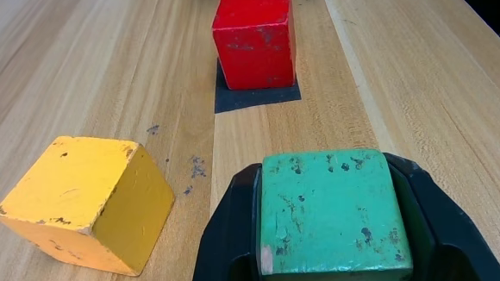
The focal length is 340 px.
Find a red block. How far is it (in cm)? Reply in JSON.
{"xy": [253, 34], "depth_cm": 17.3}
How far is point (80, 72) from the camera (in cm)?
23.7
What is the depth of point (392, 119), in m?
0.172
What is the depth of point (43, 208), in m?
0.113
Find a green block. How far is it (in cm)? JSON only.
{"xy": [332, 227], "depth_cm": 9.1}
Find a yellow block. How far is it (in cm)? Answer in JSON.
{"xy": [92, 202], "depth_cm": 11.2}
